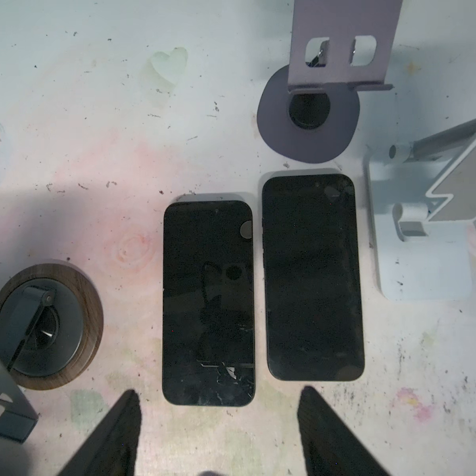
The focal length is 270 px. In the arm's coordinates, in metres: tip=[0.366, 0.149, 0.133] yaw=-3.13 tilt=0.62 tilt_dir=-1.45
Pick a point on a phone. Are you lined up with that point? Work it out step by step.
Phone: pixel (207, 342)
Spot straight below the gripper: (224, 340)
Error right in the image ≈ -0.013 m
Error up in the image ≈ -0.002 m
Image right, in the arm's axes = (cos(yaw), sin(yaw)) = (cos(-3.13), sin(-3.13)) = (-1.000, -0.012)
Image up, in the arm's axes = (-sin(yaw), cos(yaw)) = (0.012, -1.000)
Move = error right × image right + error up × image up = -0.013 × (-1.000, -0.012) + (-0.002) × (0.012, -1.000) = (0.013, 0.002) m
Target = tip + move = (0.366, 0.149) + (0.013, 0.002) = (0.379, 0.151) m
Distance to move = √(0.013² + 0.002²) = 0.013 m
Lined up (within 0.02 m)? 0.013 < 0.02, so yes
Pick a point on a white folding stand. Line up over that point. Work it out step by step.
White folding stand: pixel (443, 181)
Spot straight below the gripper: (224, 340)
Error right in the image ≈ 0.121 m
Error up in the image ≈ 0.092 m
Image right, in the arm's axes = (cos(yaw), sin(yaw)) = (cos(-3.13), sin(-3.13)) = (-1.000, -0.012)
Image up, in the arm's axes = (-sin(yaw), cos(yaw)) = (0.012, -1.000)
Move = error right × image right + error up × image up = 0.121 × (-1.000, -0.012) + 0.092 × (0.012, -1.000) = (-0.120, -0.093) m
Target = tip + move = (0.366, 0.149) + (-0.120, -0.093) = (0.246, 0.056) m
Distance to move = √((-0.120)² + (-0.093)²) = 0.152 m
Lined up before moving (within 0.02 m)? 0.152 ≥ 0.02, so no
